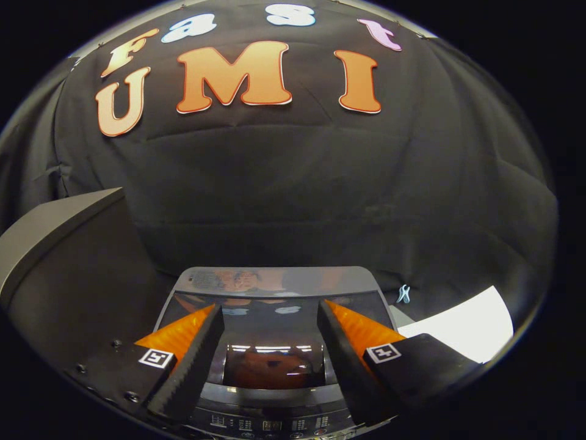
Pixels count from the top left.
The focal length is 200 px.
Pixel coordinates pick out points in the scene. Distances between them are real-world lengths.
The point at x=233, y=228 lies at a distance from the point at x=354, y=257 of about 54.4 centimeters.
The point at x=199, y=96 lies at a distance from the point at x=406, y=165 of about 78.7 centimeters.
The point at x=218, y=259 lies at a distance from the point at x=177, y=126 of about 61.6 centimeters.
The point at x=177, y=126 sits 48.7 centimeters from the camera.
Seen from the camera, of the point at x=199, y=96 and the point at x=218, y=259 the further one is the point at x=218, y=259.
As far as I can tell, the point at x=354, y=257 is 84.6 centimeters from the camera.
